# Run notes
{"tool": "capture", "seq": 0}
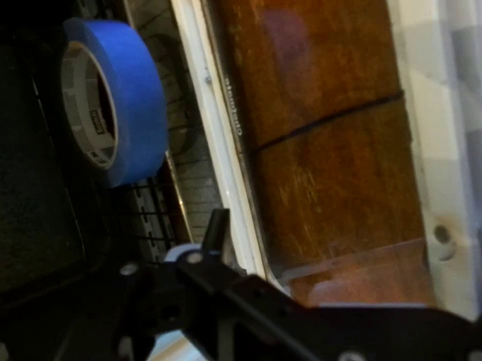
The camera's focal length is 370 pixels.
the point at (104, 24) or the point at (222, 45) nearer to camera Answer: I'd say the point at (104, 24).
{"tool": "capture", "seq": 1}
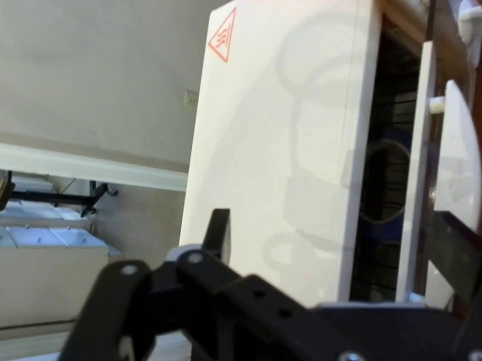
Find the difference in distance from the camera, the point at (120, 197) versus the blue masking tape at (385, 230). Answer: About 262.5 centimetres further away.
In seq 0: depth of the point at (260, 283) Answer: Its depth is about 9.5 centimetres.
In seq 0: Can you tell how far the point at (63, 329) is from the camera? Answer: Roughly 30.8 centimetres.
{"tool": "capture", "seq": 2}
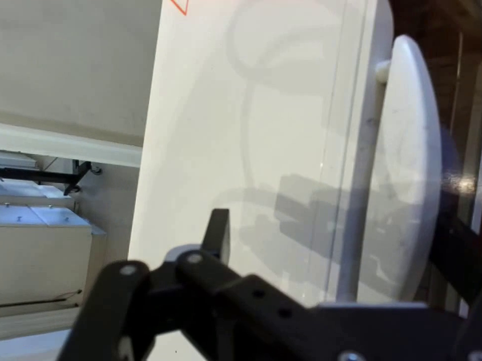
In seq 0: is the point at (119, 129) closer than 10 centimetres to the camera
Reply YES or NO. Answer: NO.
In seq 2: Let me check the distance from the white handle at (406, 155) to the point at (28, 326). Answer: Straight line: 266.6 centimetres.
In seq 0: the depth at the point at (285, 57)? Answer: Depth: 23.6 centimetres.
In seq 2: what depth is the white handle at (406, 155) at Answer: Its depth is about 14.6 centimetres.
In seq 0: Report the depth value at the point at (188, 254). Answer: Close to 11.6 centimetres.
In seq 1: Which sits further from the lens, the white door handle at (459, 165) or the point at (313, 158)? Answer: I'd go with the point at (313, 158).
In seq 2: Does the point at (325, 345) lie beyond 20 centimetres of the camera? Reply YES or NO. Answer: NO.
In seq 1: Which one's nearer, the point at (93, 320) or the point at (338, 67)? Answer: That's the point at (93, 320).
